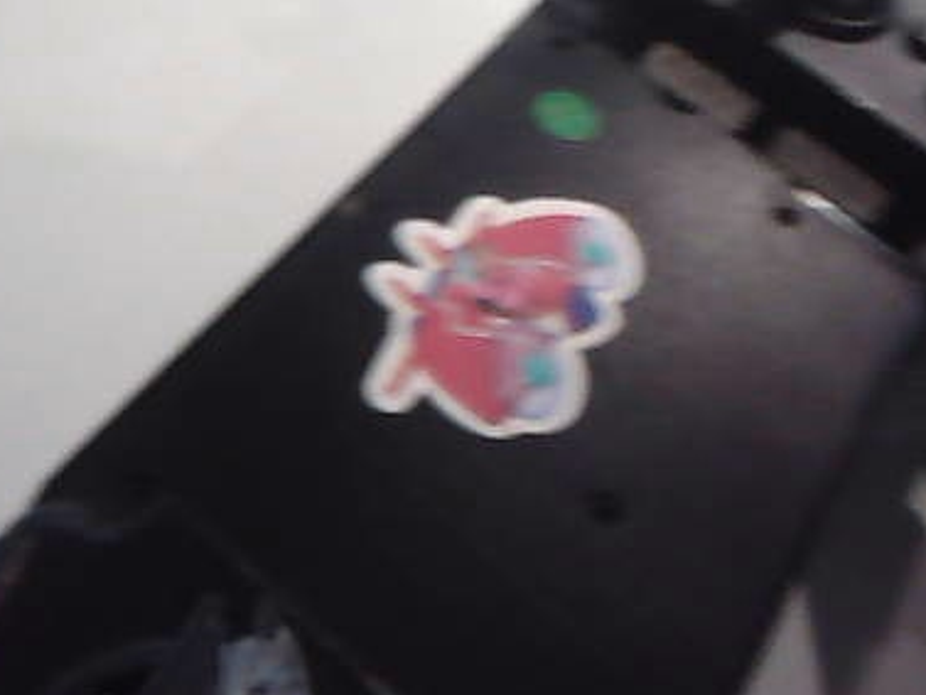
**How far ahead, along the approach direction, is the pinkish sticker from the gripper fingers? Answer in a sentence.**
The axial distance from the jaws to the pinkish sticker is 7.7 cm.

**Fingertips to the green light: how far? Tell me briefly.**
Distance from the fingertips to the green light: 12.0 cm.

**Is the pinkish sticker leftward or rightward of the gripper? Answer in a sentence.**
From the hand's current position, the pinkish sticker is to the right.

